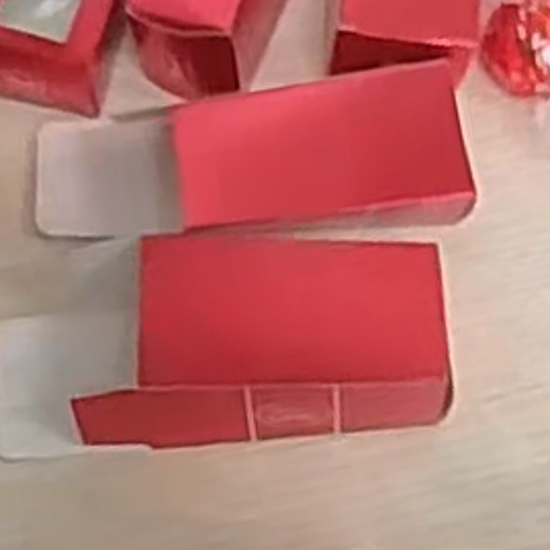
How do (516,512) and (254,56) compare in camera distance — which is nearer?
(516,512)

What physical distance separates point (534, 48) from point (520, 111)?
0.026 m

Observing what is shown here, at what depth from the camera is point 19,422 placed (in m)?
0.404

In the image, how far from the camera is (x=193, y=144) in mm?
406

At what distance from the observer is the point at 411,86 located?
410 millimetres

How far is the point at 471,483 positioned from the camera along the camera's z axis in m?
0.397

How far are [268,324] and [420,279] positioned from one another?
0.047 meters

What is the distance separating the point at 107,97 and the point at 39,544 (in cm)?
15.3

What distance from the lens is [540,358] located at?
1.354 ft

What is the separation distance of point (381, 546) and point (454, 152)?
4.86 inches

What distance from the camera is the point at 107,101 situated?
0.446 meters

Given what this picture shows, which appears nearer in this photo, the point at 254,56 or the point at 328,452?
the point at 328,452

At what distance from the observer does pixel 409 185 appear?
404 millimetres

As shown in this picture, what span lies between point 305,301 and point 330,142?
0.185 feet

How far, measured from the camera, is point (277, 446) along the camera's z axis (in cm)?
39.9

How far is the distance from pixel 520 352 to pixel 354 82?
0.101 m

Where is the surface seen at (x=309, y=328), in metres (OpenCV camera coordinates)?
(0.010, 0.016, 0.381)

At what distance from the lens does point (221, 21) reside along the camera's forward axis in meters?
0.408

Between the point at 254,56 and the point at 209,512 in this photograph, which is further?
the point at 254,56

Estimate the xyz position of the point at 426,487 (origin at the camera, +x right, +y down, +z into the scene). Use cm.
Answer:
(4.6, 6.5, 39.6)

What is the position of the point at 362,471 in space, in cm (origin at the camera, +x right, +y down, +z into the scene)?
(2.7, 6.0, 39.8)
